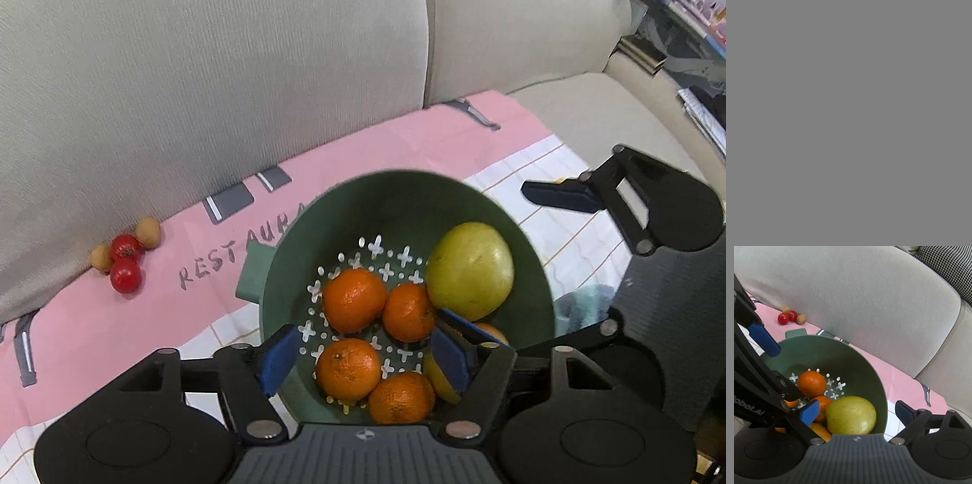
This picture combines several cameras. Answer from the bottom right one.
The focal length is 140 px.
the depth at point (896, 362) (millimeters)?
341 millimeters
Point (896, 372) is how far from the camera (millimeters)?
332 millimeters
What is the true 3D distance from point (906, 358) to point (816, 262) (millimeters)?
334 millimeters
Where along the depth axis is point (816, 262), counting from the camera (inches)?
10.1 inches
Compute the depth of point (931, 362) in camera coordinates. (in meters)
0.308 meters
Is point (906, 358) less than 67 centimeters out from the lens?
Yes
